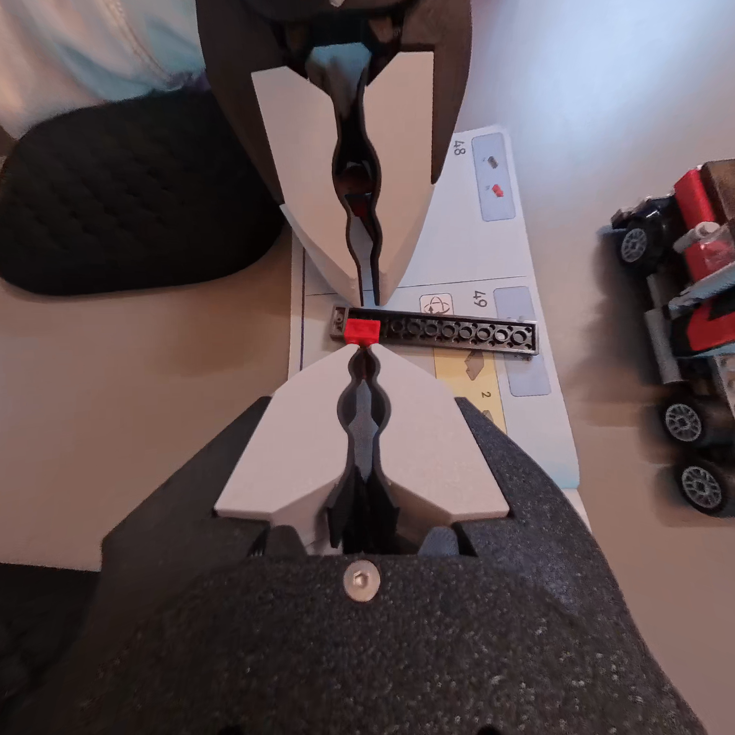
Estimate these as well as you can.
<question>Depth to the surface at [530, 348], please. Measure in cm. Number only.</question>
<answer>14</answer>
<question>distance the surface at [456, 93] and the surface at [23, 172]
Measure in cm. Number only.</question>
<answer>25</answer>
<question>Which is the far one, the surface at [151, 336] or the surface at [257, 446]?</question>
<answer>surface at [151, 336]</answer>
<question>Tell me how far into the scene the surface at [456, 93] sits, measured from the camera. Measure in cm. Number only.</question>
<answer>11</answer>
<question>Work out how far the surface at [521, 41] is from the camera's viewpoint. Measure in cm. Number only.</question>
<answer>19</answer>
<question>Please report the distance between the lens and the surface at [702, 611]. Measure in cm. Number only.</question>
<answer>11</answer>
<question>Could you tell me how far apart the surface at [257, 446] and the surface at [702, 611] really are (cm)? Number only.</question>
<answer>17</answer>
